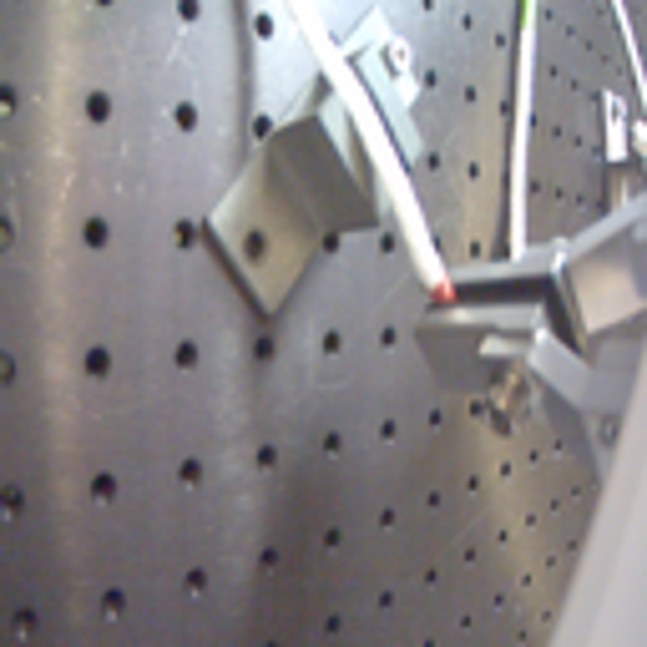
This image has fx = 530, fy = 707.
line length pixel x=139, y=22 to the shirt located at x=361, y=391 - can't see any shirt
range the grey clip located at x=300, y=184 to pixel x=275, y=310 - 2.9 cm
